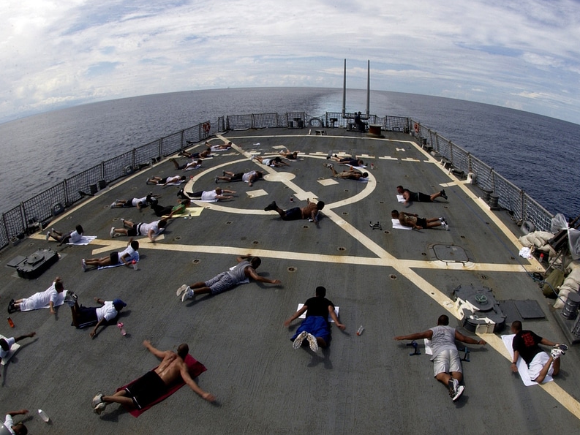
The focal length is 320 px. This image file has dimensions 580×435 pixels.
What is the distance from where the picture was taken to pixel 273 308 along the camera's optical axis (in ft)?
29.5

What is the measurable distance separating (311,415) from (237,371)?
1.86 m

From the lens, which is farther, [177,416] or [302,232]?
[302,232]

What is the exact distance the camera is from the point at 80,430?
19.4 ft

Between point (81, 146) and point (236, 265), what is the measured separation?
72628 mm

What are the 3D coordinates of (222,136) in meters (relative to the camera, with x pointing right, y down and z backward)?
(-6.76, -8.16, -32.36)

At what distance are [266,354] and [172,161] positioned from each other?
19.1m

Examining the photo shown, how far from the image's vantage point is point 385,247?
1193 cm

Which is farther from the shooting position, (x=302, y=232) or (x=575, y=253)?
(x=302, y=232)

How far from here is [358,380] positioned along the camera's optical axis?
6.81 metres

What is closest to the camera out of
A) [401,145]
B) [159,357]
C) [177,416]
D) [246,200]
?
[177,416]

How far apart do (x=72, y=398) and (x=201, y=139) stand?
90.0 feet

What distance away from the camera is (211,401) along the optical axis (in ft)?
20.9

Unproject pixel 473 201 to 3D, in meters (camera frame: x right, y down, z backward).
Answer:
(8.98, -0.79, -15.93)

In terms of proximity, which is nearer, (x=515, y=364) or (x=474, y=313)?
(x=515, y=364)

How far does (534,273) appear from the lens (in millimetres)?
10183

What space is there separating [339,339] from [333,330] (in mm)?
329

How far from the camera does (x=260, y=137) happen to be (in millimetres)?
31511

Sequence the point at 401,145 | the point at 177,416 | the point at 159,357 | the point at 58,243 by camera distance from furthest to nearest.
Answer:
the point at 401,145
the point at 58,243
the point at 159,357
the point at 177,416

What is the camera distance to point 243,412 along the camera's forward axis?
20.3 feet

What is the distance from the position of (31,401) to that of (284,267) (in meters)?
6.91

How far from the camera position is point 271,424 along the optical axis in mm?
5969

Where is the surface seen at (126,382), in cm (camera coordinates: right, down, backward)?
(-345, 349, -681)
